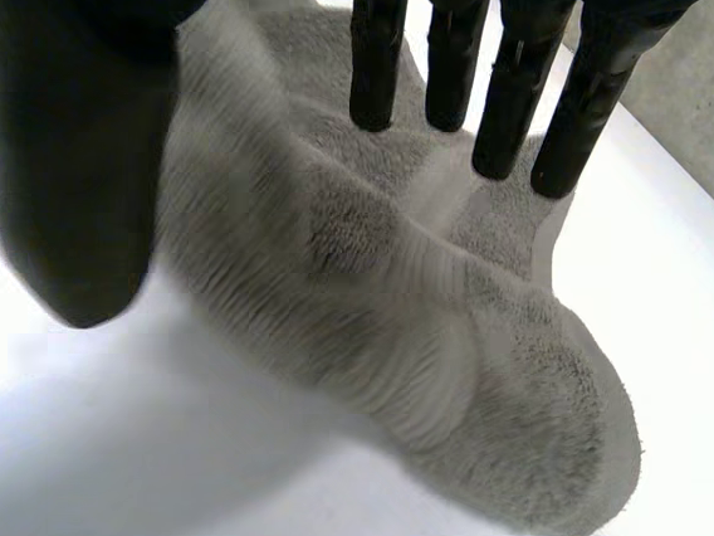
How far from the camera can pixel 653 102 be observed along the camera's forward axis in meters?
0.617

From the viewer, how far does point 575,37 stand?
2.184 feet

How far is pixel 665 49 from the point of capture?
1.952 feet

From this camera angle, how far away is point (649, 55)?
60.9 centimetres

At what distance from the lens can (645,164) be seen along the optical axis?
0.545 metres

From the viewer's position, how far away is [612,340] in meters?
0.403

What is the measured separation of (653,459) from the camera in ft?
1.190

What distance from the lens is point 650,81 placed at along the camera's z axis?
0.614 m
